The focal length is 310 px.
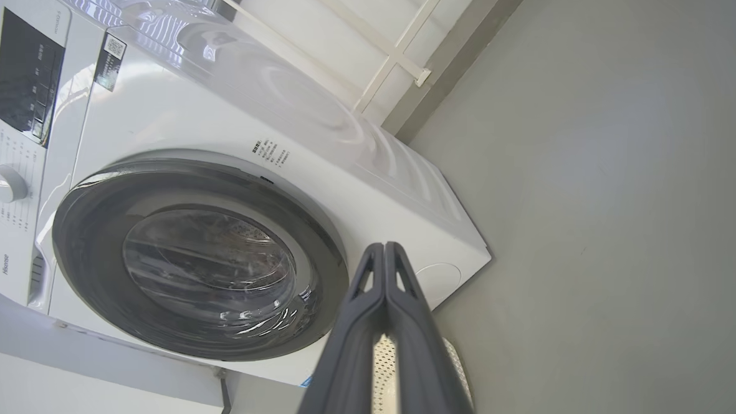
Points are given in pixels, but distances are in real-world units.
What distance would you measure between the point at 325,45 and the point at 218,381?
1.615 m

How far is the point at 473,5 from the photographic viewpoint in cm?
102.2

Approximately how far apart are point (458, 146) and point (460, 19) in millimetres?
506

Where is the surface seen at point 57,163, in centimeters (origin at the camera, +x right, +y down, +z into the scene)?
(-41.1, -5.7, 39.8)

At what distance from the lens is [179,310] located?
1.912ft

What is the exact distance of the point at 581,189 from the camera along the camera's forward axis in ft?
1.622

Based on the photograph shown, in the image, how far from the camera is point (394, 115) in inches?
45.31

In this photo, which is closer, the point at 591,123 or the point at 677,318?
the point at 677,318

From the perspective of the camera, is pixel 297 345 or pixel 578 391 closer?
pixel 578 391

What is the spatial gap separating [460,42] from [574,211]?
754 millimetres

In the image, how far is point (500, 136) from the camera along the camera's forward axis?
744mm

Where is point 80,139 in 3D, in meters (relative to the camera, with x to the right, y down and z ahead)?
(-0.366, -0.086, 0.384)

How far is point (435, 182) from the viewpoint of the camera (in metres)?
0.655

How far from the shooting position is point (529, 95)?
0.717m

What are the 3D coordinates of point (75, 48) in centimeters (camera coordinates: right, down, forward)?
(-32.8, -17.7, 33.1)

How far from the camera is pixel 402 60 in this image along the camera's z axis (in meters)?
1.037

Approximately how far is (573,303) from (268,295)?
0.516 m

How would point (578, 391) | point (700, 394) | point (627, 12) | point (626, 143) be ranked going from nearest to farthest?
point (700, 394), point (578, 391), point (626, 143), point (627, 12)

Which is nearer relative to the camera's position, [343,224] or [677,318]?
[677,318]

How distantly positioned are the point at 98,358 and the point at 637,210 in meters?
1.875

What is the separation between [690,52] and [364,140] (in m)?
0.520

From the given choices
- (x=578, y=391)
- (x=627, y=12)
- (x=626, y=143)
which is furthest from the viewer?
(x=627, y=12)

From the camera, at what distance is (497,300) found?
54.1cm
